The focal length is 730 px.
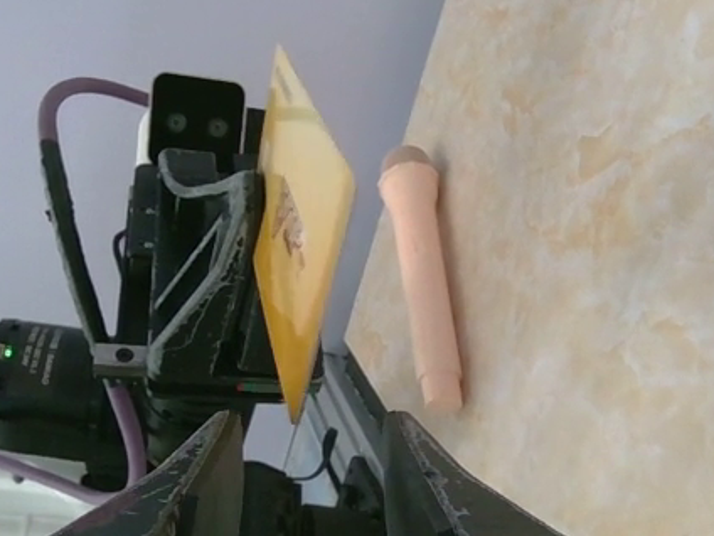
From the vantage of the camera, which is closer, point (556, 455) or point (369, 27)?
point (556, 455)

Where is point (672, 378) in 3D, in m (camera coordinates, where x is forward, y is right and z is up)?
(0.318, 0.137, -0.048)

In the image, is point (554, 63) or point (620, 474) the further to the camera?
point (554, 63)

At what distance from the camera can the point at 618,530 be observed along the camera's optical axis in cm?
32.6

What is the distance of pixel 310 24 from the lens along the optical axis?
736mm

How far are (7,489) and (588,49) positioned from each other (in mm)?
415

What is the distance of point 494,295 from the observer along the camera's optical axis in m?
0.485

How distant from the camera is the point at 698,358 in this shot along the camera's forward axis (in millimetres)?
308

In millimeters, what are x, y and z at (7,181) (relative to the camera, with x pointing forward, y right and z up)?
(702, -340, 84)

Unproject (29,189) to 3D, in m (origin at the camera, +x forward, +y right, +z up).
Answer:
(0.710, -0.322, 0.076)

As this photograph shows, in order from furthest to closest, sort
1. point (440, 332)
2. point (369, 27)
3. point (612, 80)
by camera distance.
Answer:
1. point (369, 27)
2. point (440, 332)
3. point (612, 80)

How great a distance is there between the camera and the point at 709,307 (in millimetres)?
308

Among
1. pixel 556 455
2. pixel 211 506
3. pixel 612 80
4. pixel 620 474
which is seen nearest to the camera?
pixel 211 506

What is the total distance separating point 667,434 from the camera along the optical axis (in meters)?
0.313

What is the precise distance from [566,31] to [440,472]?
1.399 feet

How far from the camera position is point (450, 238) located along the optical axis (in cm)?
57.0

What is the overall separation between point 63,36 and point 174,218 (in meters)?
0.502

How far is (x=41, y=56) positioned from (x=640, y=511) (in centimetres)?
63.7

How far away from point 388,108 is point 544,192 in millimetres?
351

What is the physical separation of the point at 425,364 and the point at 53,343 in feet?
0.860

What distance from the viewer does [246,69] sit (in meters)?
0.732

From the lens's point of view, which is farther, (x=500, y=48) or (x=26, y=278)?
(x=26, y=278)

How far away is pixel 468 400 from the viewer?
0.485 meters
